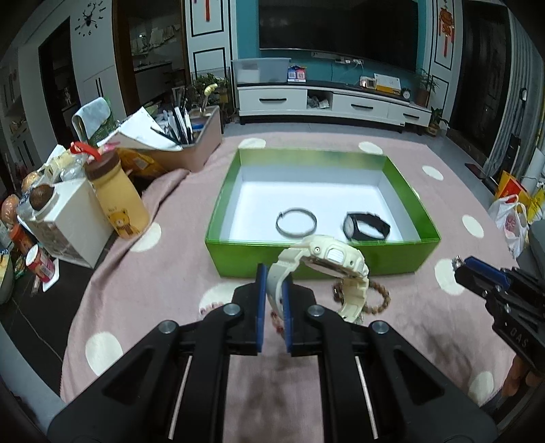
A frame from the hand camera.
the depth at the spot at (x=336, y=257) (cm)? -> ~10.4cm
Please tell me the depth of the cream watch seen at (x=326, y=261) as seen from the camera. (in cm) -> ~10.4cm
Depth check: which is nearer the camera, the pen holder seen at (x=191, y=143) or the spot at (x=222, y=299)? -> The spot at (x=222, y=299)
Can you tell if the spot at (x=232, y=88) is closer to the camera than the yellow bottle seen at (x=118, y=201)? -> No
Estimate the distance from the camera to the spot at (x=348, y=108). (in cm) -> ~166.2cm
